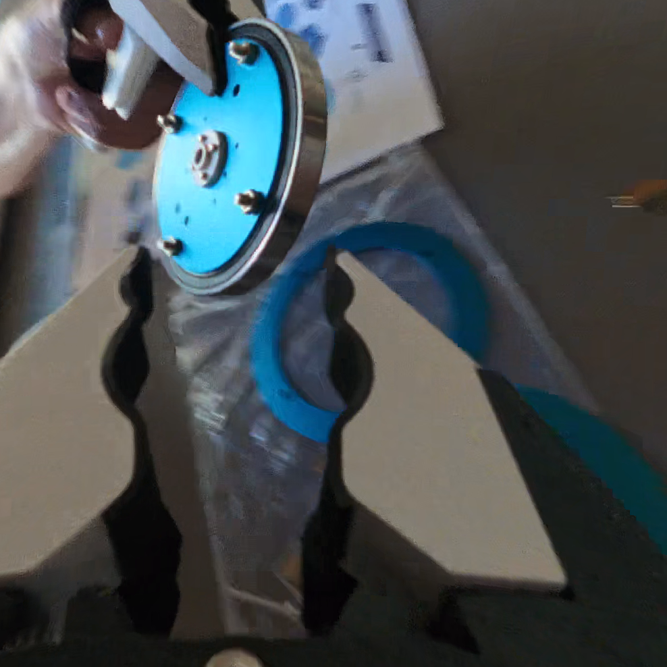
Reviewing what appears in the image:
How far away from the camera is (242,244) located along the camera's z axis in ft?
0.532

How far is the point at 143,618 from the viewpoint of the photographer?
0.255 m

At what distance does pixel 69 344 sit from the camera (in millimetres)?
92

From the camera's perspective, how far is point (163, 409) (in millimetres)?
312

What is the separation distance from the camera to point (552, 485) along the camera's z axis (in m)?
0.080

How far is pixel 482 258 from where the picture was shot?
268 millimetres

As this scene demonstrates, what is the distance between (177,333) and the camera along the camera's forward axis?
1.091ft

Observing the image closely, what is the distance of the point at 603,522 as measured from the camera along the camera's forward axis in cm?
7.6

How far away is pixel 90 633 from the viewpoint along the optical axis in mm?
54
